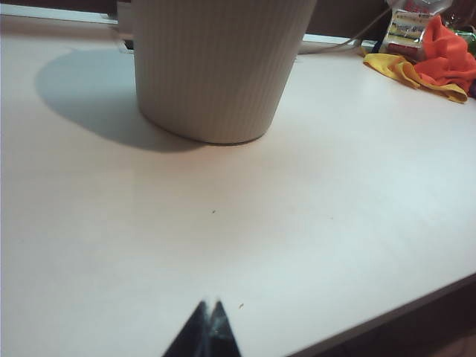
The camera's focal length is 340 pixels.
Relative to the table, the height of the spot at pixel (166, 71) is 3.1 inches.
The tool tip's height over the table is 5.5 inches.
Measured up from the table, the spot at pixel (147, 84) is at 2.0 inches.
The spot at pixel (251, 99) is 2.6 inches above the table.
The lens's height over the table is 9.0 inches.
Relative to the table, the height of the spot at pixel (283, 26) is 5.9 inches.
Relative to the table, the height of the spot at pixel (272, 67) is 4.2 inches.
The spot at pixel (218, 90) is 3.0 inches above the table.
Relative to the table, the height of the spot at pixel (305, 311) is 0.0 inches.
